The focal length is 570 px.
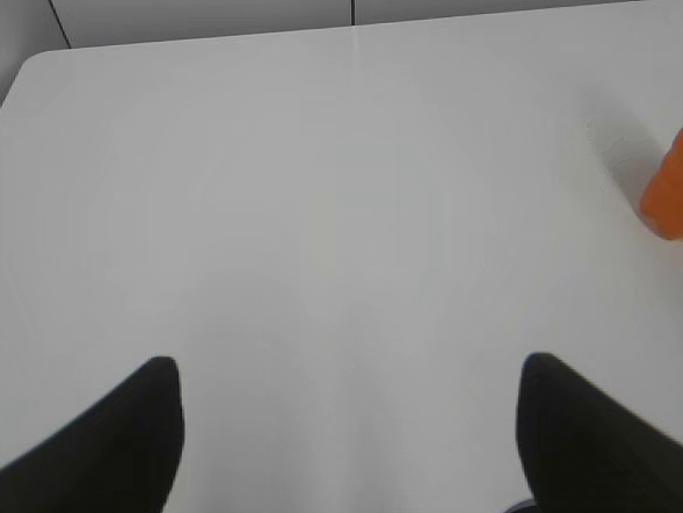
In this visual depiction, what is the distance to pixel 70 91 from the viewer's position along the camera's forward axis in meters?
0.601

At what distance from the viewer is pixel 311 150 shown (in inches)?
20.61

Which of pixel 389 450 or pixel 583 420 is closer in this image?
pixel 583 420

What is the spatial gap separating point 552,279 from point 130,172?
36.7cm

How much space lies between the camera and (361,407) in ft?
1.178

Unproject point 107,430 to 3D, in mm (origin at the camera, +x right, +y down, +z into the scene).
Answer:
(-36, 26, 89)

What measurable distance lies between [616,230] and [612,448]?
406 millimetres

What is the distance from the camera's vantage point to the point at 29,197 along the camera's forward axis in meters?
0.491

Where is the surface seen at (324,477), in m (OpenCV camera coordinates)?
(-0.010, 0.126, 0.333)

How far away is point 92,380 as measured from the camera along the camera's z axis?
0.377m

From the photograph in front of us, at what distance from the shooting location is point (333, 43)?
66.3 centimetres

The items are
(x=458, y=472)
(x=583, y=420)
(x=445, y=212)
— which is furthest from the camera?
(x=445, y=212)

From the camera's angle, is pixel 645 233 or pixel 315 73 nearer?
pixel 645 233

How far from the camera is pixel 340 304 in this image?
1.341ft

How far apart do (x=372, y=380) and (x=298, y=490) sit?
0.262 feet

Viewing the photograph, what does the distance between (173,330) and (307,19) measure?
52.7 cm

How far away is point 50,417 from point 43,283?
112mm

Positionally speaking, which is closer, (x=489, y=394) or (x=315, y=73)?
(x=489, y=394)

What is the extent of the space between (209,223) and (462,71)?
0.328 m

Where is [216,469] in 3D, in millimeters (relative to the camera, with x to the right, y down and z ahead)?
(-73, 123, 338)

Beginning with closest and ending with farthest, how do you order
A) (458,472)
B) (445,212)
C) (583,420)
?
(583,420) → (458,472) → (445,212)

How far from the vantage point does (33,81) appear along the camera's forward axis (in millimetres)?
615

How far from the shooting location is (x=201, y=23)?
2.495 feet
